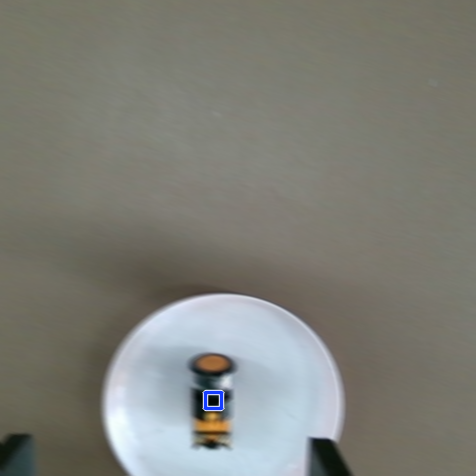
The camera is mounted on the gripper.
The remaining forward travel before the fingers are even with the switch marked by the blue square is 7.1 in.
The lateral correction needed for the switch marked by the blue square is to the right.
